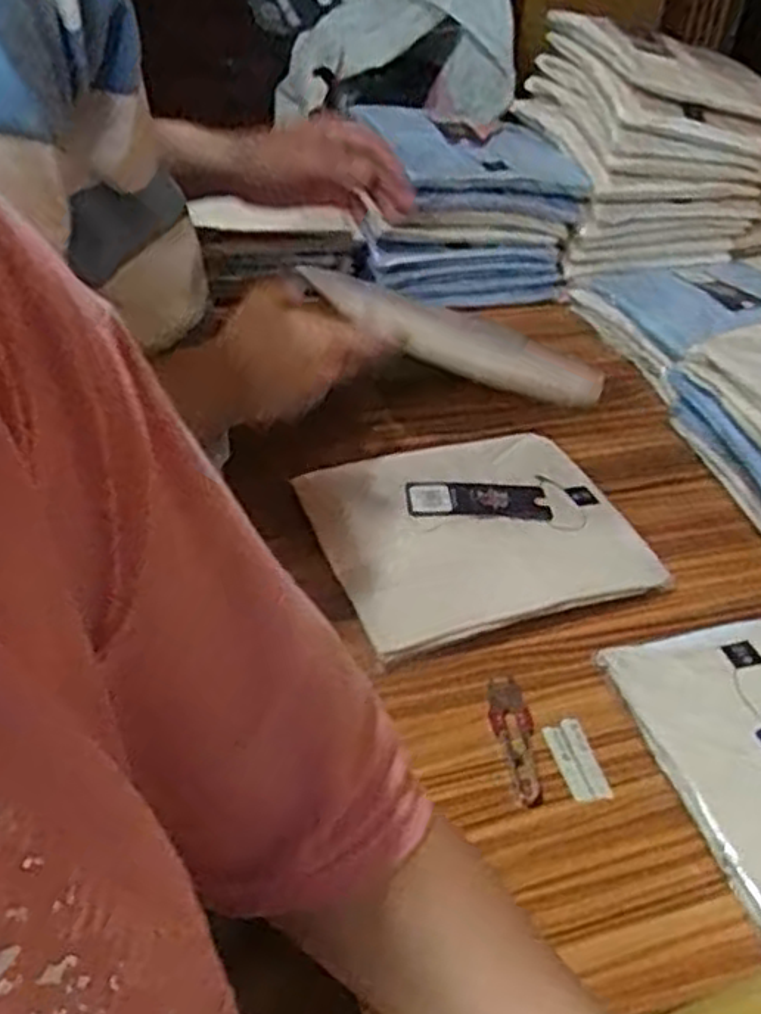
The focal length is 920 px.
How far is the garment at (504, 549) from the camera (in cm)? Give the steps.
Edges: (293, 482), (670, 578)
Real size ≈ 31.9 cm
Size in the image = √((670 − 293)² + (578 − 482)²) = 389 px
Distance from the camera = focal length × real size / size in the image = 920 × 31.9 / 389 = 75.4 cm
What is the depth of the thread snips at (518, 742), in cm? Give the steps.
Edges: (494, 680), (541, 803)
Real size ≈ 8.8 cm
Size in the image = √((541 − 494)² + (803 − 680)²) = 132 px
Distance from the camera = focal length × real size / size in the image = 920 × 8.8 / 132 = 61.3 cm
